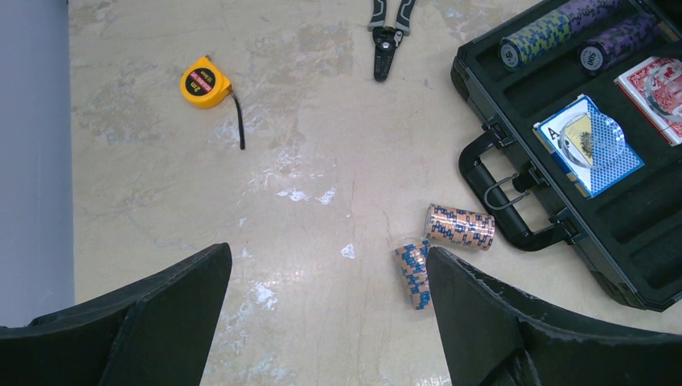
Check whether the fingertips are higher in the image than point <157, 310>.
yes
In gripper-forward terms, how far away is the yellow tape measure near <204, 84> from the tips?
~31.9 cm
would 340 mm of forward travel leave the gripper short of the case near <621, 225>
no
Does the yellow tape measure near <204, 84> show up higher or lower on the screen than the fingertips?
higher
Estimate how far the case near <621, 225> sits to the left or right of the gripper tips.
29.9 cm to the right
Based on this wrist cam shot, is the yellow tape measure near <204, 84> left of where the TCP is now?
yes
